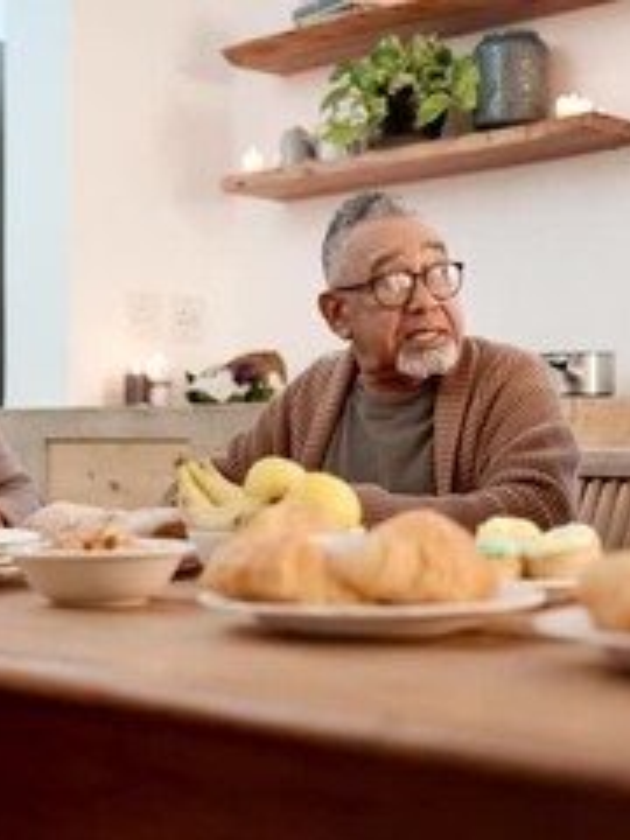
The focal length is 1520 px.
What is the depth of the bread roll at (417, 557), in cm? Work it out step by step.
Edge pixels: (333, 570), (493, 564)
Physical size ≈ 11.1 cm
Size in the image = √((493 - 333)² + (570 - 564)²) = 160 px
Distance from the camera = focal length · physical size / size in the image = 1520 · 11.1 / 160 = 105.5 cm
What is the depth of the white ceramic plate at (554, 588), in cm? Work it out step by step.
Edge pixels: (525, 582), (576, 583)
Physical size ≈ 4.4 cm
Size in the image = √((576 - 525)² + (583 - 582)²) = 51 px
Distance from the camera = focal length · physical size / size in the image = 1520 · 4.4 / 51 = 131.1 cm
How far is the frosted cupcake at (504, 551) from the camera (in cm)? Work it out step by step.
Edge pixels: (475, 533), (541, 533)
Physical size ≈ 5.9 cm
Size in the image = 541 - 475 = 66 px
Distance from the camera = focal length · physical size / size in the image = 1520 · 5.9 / 66 = 135.9 cm
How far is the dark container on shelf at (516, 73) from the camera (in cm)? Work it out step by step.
Edge pixels: (509, 28), (509, 126)
Physical size ≈ 25.1 cm
Size in the image = 126 - 28 = 98 px
Distance from the camera = focal length · physical size / size in the image = 1520 · 25.1 / 98 = 389.3 cm
